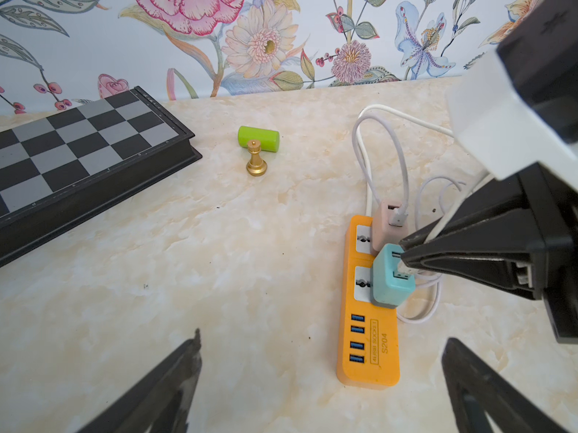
Input: Should the jaws be shifted right to match up with the teal adapter at (393,284)? True or false?
Output: True.
Input: Tell me whether the orange power strip at (368,345) is left or right of the end effector.
Output: I'd say right.
Input: In the approach direction, what's the distance between the fingertips and the teal adapter at (393,284)? Use centimetres.
Output: Estimated 9.0 cm.
Input: Forward distance along the gripper's axis, fingertips to the orange power strip at (368,345)? Use centimetres.
Output: It's 7.8 cm.
